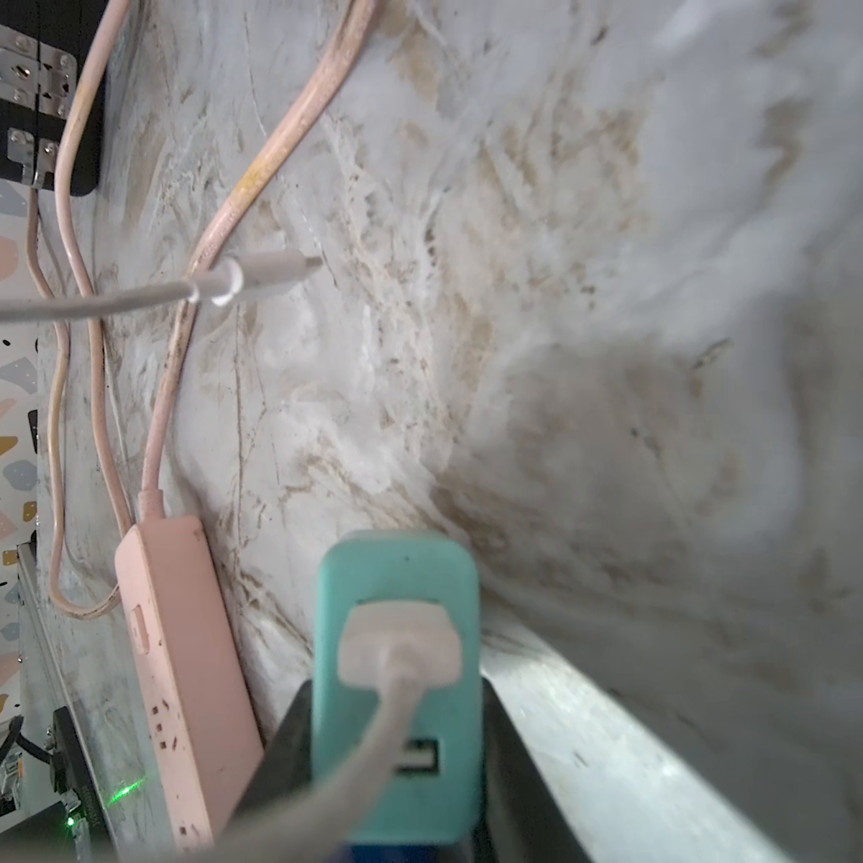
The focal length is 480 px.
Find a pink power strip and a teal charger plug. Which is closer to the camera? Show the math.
Pink power strip: pixel (207, 744), depth ≈ 18.0 cm
Teal charger plug: pixel (380, 564), depth ≈ 8.3 cm
Compare the depths: 8.3 < 18.0
Closer to the camera: teal charger plug
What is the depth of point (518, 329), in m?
0.102
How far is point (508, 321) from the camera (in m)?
0.103
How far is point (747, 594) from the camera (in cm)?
7.8
